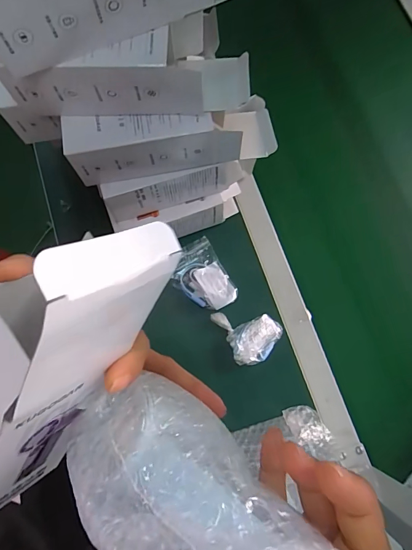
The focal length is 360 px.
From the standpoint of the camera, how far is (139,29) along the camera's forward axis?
1.087 feet

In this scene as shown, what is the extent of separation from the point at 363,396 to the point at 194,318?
314mm

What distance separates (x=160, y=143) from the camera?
39.6 centimetres

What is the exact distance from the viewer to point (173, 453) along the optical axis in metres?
0.159

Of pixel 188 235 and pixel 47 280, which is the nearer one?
pixel 47 280

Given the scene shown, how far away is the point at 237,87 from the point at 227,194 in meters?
0.160

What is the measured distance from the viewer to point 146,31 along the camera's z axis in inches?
13.22

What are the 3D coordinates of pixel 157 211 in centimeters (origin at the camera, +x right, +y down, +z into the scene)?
(-6.9, -9.1, 52.1)

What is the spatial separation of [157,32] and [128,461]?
36.0 cm

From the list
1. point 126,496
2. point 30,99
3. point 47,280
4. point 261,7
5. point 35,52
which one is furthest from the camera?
point 261,7

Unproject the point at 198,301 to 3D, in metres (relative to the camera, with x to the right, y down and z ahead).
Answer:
(-0.011, 0.040, 0.550)

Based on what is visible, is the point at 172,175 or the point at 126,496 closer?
the point at 126,496

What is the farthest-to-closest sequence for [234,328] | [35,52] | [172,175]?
[234,328] > [172,175] > [35,52]

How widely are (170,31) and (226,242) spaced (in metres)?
0.306

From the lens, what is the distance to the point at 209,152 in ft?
1.399

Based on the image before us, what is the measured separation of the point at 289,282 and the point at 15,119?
430 mm

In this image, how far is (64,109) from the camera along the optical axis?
15.25 inches

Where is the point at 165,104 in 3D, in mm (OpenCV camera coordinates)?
(-42, -177, 377)

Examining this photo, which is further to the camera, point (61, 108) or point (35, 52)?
point (61, 108)

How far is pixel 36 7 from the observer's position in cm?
27.7

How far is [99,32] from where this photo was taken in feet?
1.039

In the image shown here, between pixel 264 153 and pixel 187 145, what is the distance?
0.351ft

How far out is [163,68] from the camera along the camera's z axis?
1.083ft
